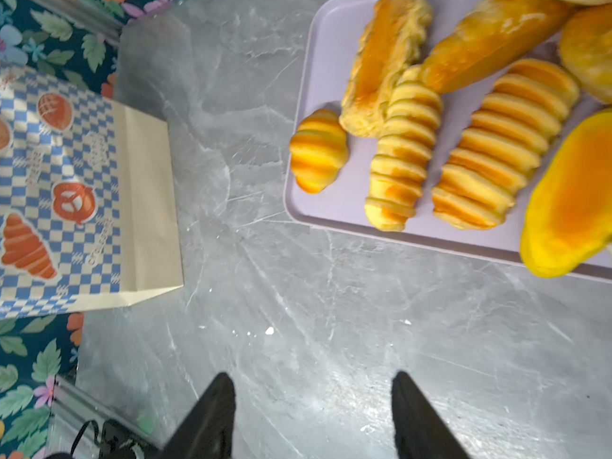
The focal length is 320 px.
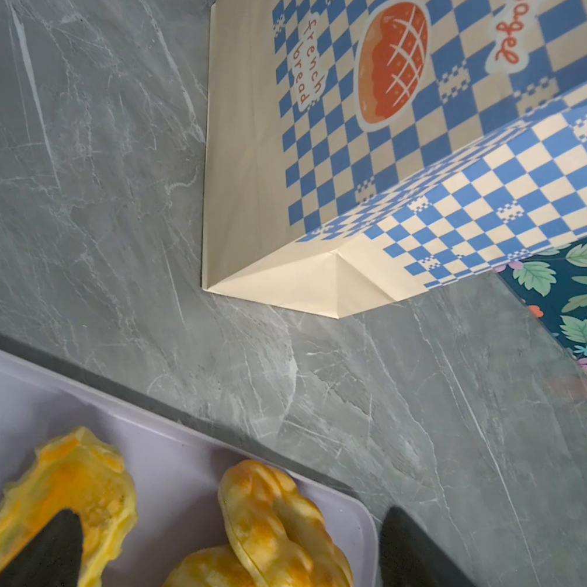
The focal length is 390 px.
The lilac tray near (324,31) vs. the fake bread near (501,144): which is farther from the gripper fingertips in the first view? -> the lilac tray
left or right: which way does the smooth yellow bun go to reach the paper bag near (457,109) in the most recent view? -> right
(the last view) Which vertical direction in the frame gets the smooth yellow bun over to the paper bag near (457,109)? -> up
